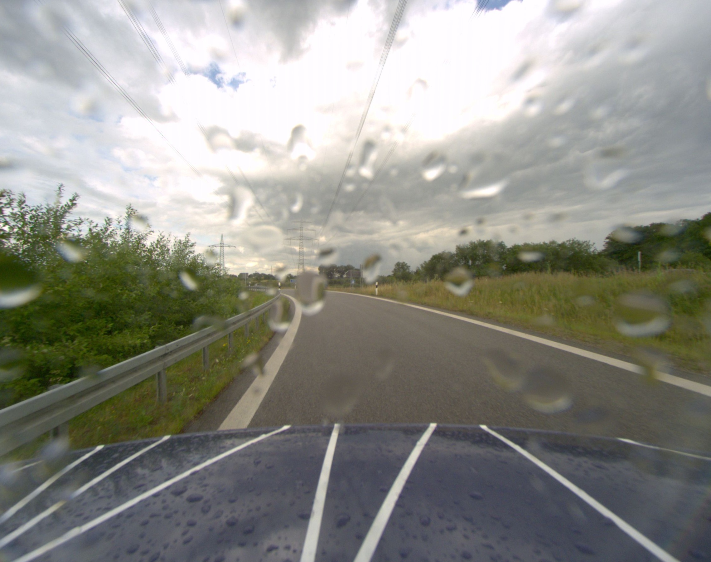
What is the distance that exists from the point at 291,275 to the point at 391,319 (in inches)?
2323

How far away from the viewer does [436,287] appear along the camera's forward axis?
23.3 metres

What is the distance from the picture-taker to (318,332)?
8559 mm

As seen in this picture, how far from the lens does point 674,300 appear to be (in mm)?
8902

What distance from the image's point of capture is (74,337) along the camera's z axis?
4237 millimetres

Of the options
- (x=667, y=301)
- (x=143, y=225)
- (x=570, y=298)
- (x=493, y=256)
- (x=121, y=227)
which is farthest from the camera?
(x=493, y=256)

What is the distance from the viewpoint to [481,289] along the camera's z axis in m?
17.6

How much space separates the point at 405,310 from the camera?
13.0 m

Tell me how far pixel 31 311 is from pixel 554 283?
16500 mm

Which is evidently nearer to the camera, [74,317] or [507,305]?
[74,317]

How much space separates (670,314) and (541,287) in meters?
5.52

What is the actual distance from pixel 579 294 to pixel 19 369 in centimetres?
1559

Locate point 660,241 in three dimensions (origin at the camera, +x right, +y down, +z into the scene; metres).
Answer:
(82.67, -10.81, 82.90)

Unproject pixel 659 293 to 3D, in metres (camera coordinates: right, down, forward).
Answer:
(9.40, 0.39, 9.46)

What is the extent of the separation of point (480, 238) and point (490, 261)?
15.2 ft

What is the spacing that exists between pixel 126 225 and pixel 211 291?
3119 millimetres

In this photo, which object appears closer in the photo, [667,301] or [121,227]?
[121,227]

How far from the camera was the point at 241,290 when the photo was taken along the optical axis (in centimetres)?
3445

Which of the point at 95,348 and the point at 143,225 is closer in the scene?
the point at 95,348

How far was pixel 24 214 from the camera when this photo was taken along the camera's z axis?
5.41 metres

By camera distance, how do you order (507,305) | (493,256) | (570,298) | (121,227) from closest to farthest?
(121,227), (570,298), (507,305), (493,256)

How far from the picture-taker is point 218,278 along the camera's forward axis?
10.2 m

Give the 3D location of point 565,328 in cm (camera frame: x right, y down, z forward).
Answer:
(674, 153, 963)
